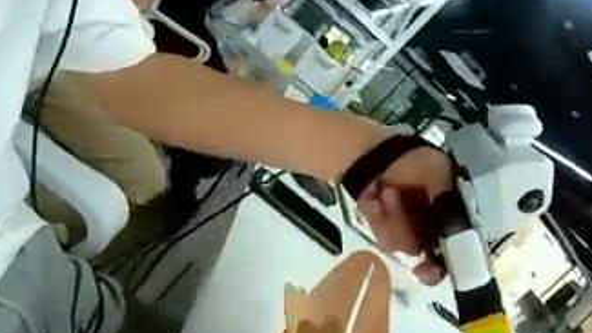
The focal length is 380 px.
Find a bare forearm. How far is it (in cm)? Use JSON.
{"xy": [188, 106], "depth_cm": 32.0}
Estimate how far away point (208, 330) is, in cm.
27.9
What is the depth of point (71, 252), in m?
0.40
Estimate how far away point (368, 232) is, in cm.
73.1
